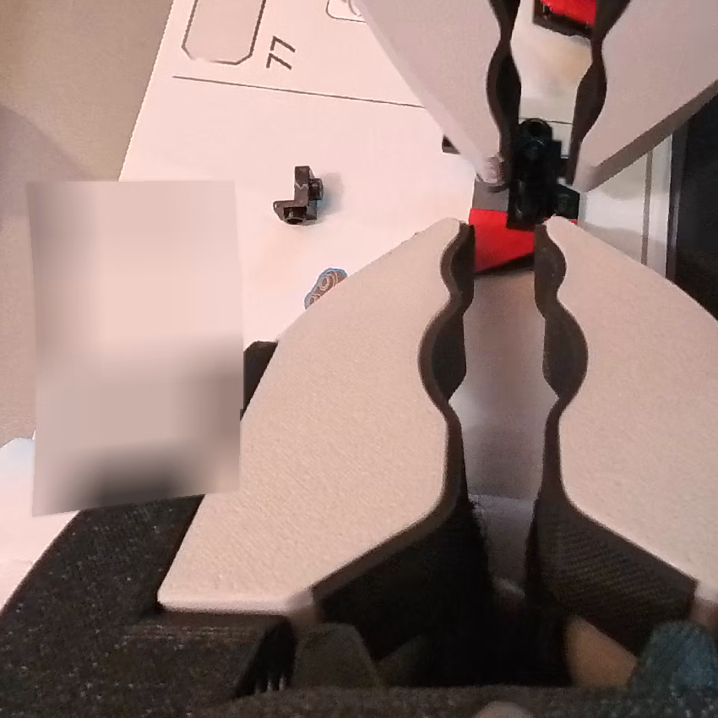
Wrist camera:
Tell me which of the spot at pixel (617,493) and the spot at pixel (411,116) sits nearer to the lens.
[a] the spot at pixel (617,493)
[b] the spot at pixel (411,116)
[a] the spot at pixel (617,493)
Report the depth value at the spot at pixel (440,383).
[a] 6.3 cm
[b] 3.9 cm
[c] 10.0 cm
[c] 10.0 cm
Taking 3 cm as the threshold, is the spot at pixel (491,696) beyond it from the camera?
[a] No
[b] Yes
[b] Yes
